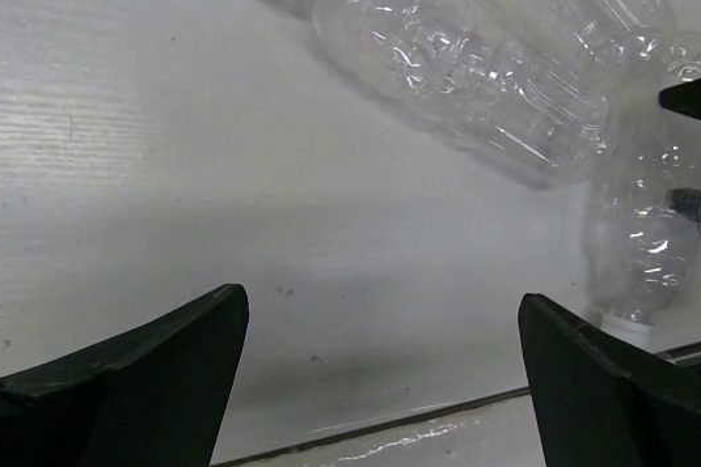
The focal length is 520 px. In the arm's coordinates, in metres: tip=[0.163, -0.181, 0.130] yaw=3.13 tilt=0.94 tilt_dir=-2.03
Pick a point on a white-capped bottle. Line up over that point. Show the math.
White-capped bottle: at (414, 33)
Going straight down, the gripper lands at: (264, 263)
Error right in the picture ≈ 0.082 m
Error up in the picture ≈ 0.123 m
Picture right, in the arm's axes = (cos(yaw), sin(yaw)) = (cos(3.13), sin(3.13)) = (-1.000, 0.012)
Picture up, in the arm's axes = (-sin(yaw), cos(yaw)) = (-0.012, -1.000)
Move = error right * picture right + error up * picture up = 0.082 * (-1.000, 0.012) + 0.123 * (-0.012, -1.000) = (-0.083, -0.122) m
New position = tip + move = (0.163, -0.181) + (-0.083, -0.122) = (0.080, -0.303) m
Length of the move = sqrt((-0.083)^2 + (-0.122)^2) = 0.148 m
Lined up to begin with (within 0.02 m)? 0.148 >= 0.02, so no
